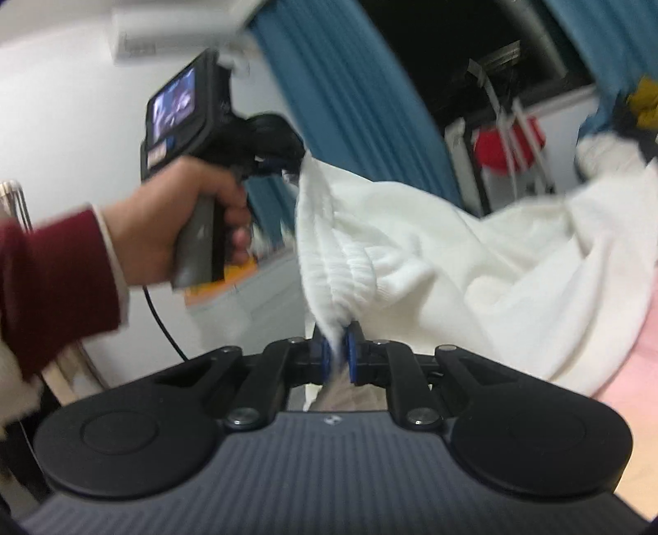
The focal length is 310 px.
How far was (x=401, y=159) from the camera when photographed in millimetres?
1801

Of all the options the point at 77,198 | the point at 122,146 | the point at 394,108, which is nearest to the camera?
the point at 77,198

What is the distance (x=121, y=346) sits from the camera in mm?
1122

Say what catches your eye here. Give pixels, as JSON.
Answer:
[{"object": "elasticated waistband", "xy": [341, 263]}, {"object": "pink bedspread", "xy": [641, 362]}]

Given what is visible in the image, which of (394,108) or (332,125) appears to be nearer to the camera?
(394,108)

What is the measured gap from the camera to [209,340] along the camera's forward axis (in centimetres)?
127.7

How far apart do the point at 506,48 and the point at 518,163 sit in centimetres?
74.7

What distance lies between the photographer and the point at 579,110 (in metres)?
1.07

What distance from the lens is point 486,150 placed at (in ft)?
4.34

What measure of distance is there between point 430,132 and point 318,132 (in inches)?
32.85

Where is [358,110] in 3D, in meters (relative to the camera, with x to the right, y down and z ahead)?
(0.154, -0.961, 1.820)

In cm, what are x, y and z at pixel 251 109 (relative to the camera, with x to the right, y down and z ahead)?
(-58.1, -103.9, 190.2)

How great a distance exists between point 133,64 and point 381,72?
1591 millimetres

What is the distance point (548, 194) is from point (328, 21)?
1725 millimetres

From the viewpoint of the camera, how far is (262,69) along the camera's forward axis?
6.725 feet

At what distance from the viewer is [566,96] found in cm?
109.3

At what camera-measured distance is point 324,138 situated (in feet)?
6.79

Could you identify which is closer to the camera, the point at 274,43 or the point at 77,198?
the point at 77,198
